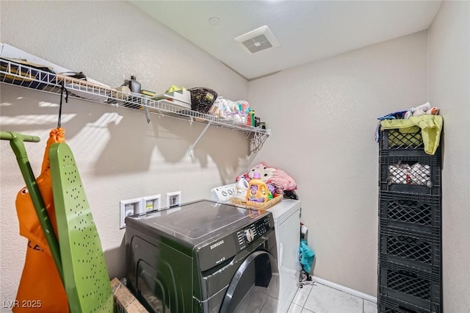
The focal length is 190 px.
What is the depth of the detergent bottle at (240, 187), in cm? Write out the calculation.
Opposite edges: (243, 176), (239, 199)
Actual span ≈ 22.6 cm
Apparent span = √((243 − 239)² + (199 − 176)²) = 23 px
Depth = focal length × actual span ÷ apparent span = 190 × 22.6 ÷ 23 = 186.7 cm
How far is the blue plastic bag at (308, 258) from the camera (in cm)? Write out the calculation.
Opposite edges: (306, 240), (306, 272)
Actual span ≈ 35.1 cm
Apparent span = 272 − 240 = 32 px
Depth = focal length × actual span ÷ apparent span = 190 × 35.1 ÷ 32 = 208.4 cm
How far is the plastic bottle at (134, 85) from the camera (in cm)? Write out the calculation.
Opposite edges: (130, 76), (140, 93)
Actual span ≈ 12.4 cm
Apparent span = √((140 − 130)² + (93 − 76)²) = 20 px
Depth = focal length × actual span ÷ apparent span = 190 × 12.4 ÷ 20 = 117.8 cm
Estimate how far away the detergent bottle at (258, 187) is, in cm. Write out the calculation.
Opposite edges: (257, 171), (257, 202)
Actual span ≈ 28.5 cm
Apparent span = 202 − 171 = 31 px
Depth = focal length × actual span ÷ apparent span = 190 × 28.5 ÷ 31 = 174.7 cm
